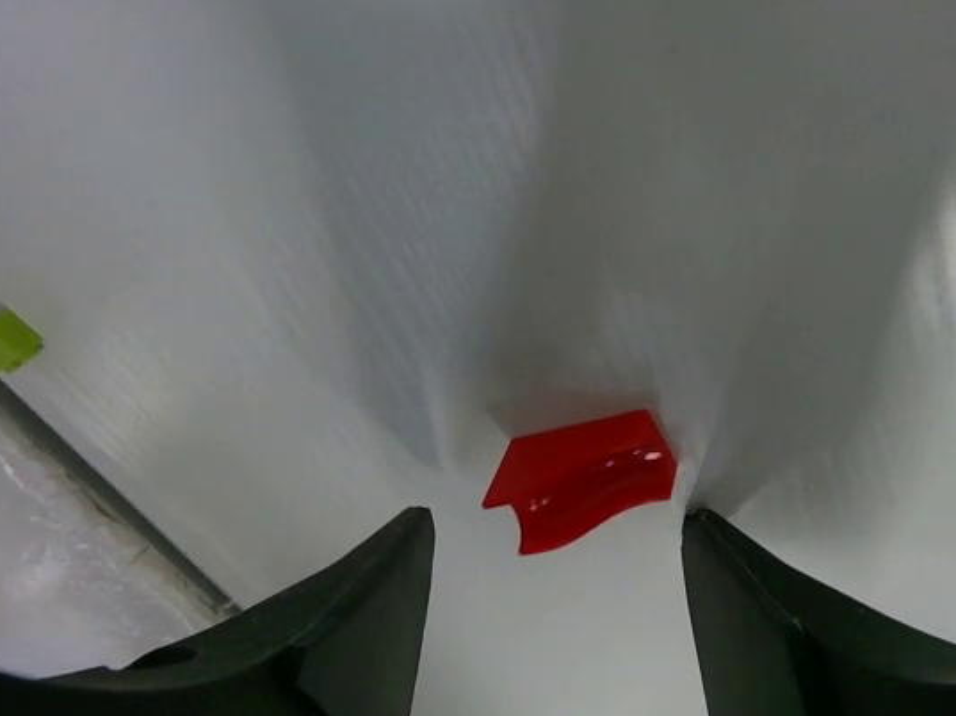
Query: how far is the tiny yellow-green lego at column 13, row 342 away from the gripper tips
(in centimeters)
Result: 13.6cm
